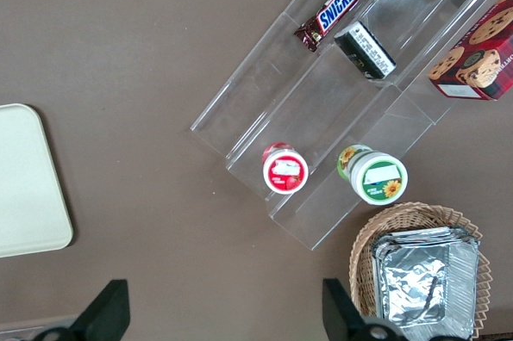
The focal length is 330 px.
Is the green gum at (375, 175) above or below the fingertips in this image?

In the image, the green gum at (375, 175) is above the fingertips.

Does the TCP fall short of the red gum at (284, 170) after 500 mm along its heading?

Nope

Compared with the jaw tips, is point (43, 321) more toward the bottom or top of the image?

Point (43, 321) is closer to the bottom edge than the jaw tips.

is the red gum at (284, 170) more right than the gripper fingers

Yep

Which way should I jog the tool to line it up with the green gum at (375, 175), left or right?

My answer: right.

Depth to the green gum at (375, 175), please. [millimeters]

345 mm or so.

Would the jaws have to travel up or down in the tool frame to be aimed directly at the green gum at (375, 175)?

Move the gripper up.

